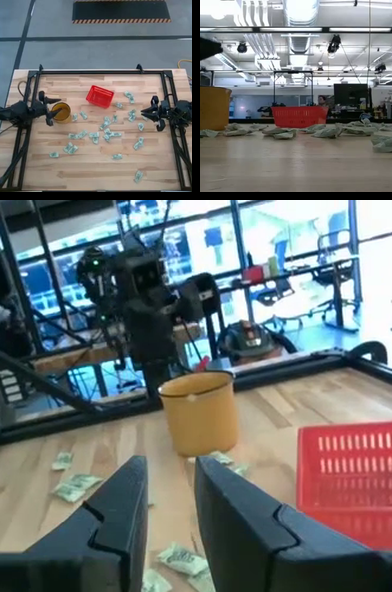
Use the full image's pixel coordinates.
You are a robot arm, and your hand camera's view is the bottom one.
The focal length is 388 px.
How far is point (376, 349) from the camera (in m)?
0.717
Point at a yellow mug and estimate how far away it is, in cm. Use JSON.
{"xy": [198, 413], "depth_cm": 52.4}
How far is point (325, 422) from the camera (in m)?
0.544
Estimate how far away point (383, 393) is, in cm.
58.9
